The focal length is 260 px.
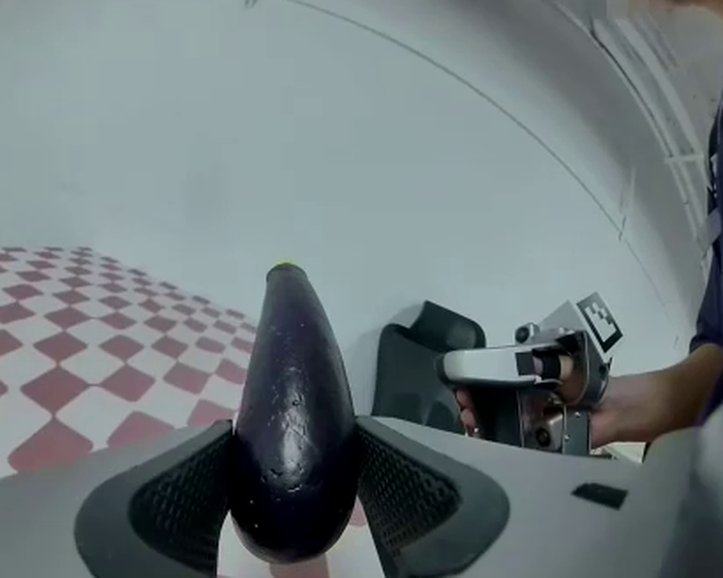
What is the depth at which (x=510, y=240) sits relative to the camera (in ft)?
4.162

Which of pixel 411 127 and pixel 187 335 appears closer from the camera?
pixel 187 335

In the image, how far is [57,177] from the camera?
1.985 ft

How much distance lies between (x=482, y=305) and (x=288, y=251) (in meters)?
0.923

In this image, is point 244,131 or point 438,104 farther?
point 438,104

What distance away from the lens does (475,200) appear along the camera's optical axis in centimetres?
117.8

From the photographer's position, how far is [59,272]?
0.422 m

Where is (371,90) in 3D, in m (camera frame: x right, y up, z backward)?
(0.078, 0.823, -0.976)

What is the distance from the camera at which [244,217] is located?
0.898m

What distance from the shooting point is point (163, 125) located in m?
0.745

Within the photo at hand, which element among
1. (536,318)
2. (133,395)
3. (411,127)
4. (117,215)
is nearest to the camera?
(133,395)

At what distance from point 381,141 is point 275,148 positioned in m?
0.426

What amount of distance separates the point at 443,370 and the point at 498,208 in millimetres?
1238

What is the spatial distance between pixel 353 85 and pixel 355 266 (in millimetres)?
759

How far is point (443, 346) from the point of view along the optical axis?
3.617 ft

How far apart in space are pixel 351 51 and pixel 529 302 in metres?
1.462

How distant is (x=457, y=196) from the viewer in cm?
114.8

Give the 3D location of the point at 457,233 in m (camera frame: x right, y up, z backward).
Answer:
(0.425, 0.239, -1.170)

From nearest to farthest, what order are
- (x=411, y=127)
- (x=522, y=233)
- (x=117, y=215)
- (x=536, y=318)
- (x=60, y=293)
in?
(x=60, y=293) → (x=117, y=215) → (x=411, y=127) → (x=522, y=233) → (x=536, y=318)

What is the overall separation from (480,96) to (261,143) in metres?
1.073

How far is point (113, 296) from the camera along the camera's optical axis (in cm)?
50.2

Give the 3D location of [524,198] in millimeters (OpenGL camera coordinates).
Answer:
(837, 444, -1270)

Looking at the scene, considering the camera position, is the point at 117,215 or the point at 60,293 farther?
the point at 117,215
